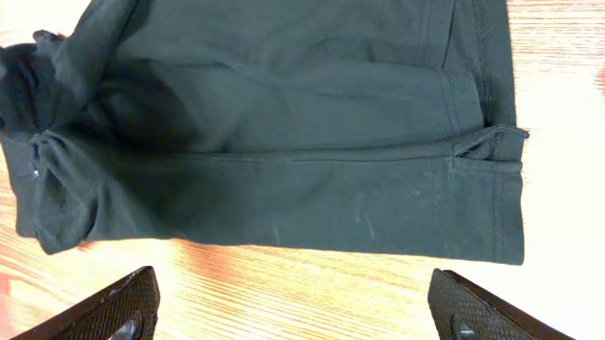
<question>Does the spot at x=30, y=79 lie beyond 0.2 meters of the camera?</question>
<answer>yep</answer>
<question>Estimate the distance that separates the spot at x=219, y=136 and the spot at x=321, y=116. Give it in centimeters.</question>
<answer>10.5 centimeters</answer>
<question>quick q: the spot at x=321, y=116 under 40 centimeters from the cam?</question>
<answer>yep</answer>
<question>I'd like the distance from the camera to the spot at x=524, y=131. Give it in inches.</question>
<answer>8.5 inches</answer>
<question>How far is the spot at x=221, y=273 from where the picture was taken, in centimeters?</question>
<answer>34.2 centimeters</answer>
